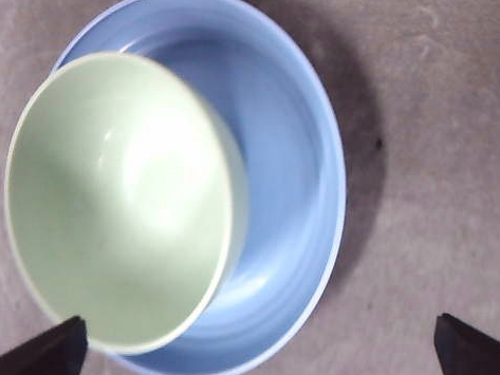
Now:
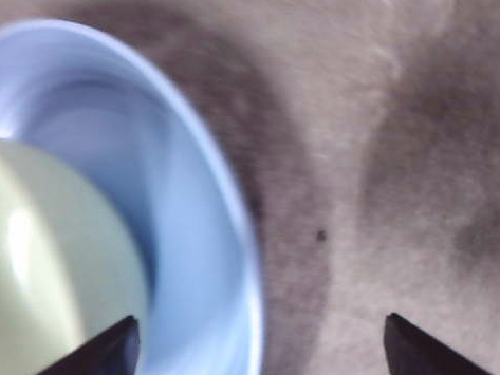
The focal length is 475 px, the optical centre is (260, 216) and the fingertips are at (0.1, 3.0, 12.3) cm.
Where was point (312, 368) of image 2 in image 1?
[369, 246]
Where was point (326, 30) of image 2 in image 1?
out of view
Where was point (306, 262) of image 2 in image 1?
[366, 165]
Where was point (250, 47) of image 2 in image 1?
[326, 10]
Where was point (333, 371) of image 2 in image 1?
[386, 245]
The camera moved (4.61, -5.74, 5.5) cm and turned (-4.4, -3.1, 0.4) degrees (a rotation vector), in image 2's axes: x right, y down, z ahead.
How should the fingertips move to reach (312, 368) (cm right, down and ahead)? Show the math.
Match in image 1: (369, 246)
Lens distortion: small
With the camera's turn undone = (369, 246) rotated by (4.4, 3.1, -0.4) degrees = (396, 209)
Parallax in y = 209 - 368 = -159 px
Pixels from centre = 209 - 216 = -7 px
Depth = (focal length * move down - pixels from centre * move ahead) / parallax = (475 * (-5.74) - (-7) * 5.5) / (-159) = (-2726.5 - (-38.5)) / (-159) = -2688 / (-159) = 16.9 cm
Right of the camera = (x - centre x) * depth / focal length = (312 - 260) * 16.9 / 475 = 1.9 cm
Down from the camera = (y - centre y) * depth / focal length = (368 - 216) * 16.9 / 475 = 5.4 cm
Offset = (right, down, depth) - fingertips = (1.9, 5.4, 16.9) - (0.1, 3.0, 12.3) = (1.8, 2.4, 4.6) cm
Would the fingertips close on that exact spot? no
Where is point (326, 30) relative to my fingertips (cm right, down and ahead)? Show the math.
Match in image 1: out of view, so can't triangulate
Depth: about 14.9 cm
Right of the camera = (x - centre x) * depth / focal length = (326 - 260) * 14.9 / 475 = 2.1 cm
Down from the camera = (y - centre y) * depth / focal length = (30 - 216) * 14.9 / 475 = -5.8 cm
Offset = (right, down, depth) - fingertips = (2.1, -5.8, 14.9) - (0.1, 3.0, 12.3) = (2.0, -8.8, 2.6) cm
Would the fingertips close on that exact spot? no
